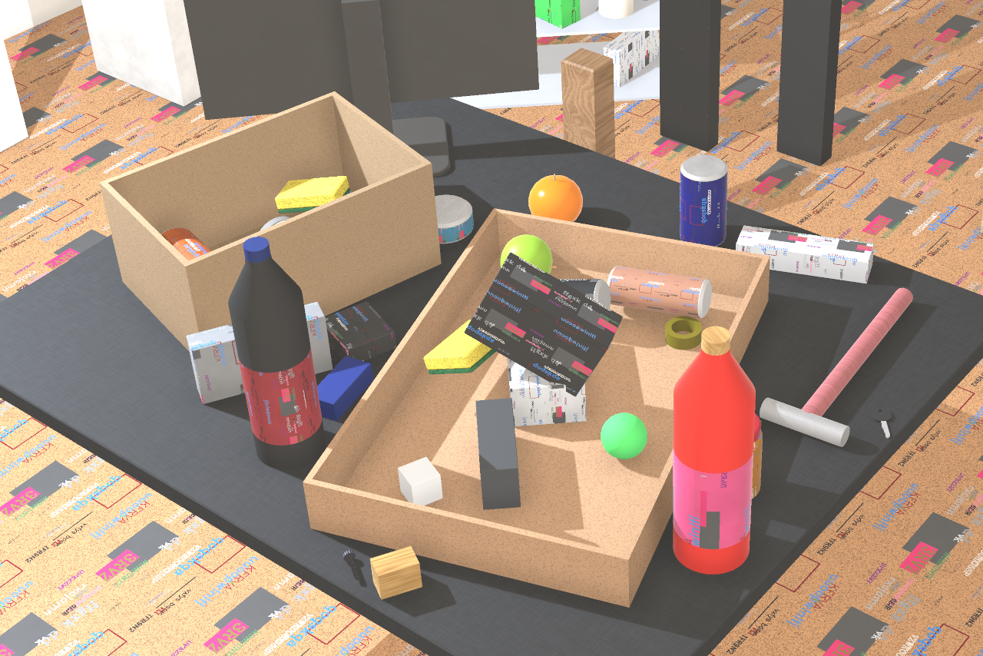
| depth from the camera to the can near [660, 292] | 2.32 m. |
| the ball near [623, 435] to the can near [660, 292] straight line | 0.28 m. |
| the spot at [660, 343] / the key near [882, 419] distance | 0.31 m. |
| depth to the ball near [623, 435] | 2.11 m. |
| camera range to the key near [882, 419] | 2.18 m. |
